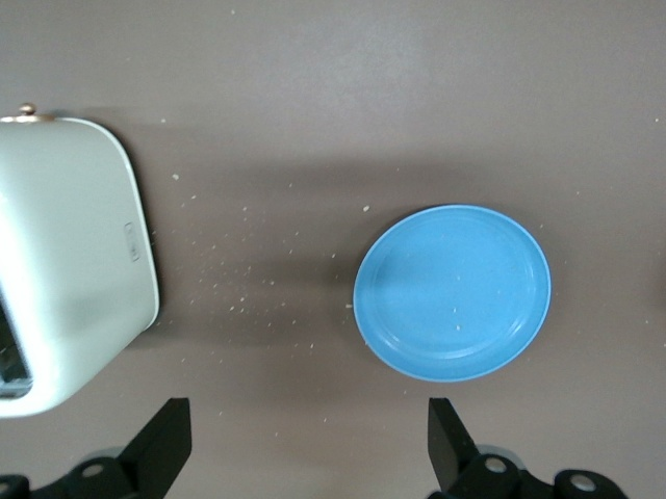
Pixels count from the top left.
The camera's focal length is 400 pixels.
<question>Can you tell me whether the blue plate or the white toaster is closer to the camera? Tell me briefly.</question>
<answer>It's the white toaster.</answer>
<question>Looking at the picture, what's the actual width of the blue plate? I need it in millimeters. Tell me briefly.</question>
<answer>It's about 198 mm across.</answer>
